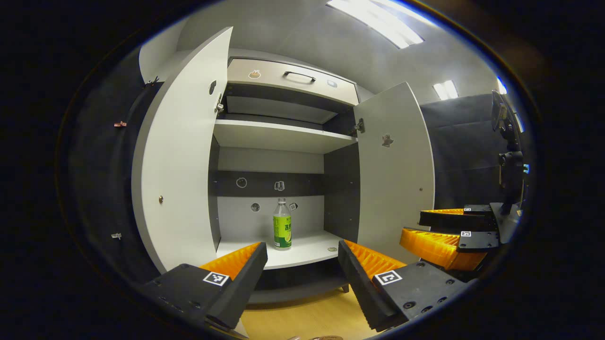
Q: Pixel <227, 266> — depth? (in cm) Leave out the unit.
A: 9.1
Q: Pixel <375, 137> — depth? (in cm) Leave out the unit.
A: 42.9
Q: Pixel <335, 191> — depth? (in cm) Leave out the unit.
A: 64.5
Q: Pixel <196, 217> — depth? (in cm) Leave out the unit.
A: 21.5
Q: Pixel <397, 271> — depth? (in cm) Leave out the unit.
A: 6.5
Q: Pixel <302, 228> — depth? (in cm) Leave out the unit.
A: 67.3
